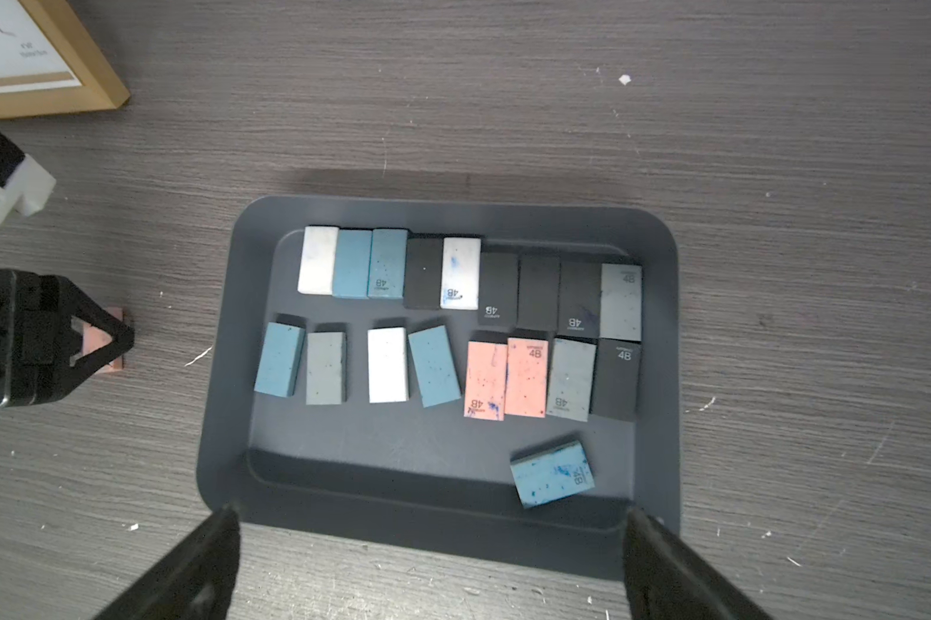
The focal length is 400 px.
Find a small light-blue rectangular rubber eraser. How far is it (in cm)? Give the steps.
Position in the image: (553, 476)
Opposite edges: (516, 487), (588, 463)
Size in pixels = sqrt((588 - 516)^2 + (487 - 463)^2) = 76 px
Physical size ≈ 4.5 cm
Depth = focal length * physical size / size in pixels = 400 * 4.5 / 76 = 23.7 cm
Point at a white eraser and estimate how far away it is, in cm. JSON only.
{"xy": [384, 338], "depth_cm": 26.0}
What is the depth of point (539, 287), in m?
0.25
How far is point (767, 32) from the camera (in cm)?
27.1
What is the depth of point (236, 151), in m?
0.32
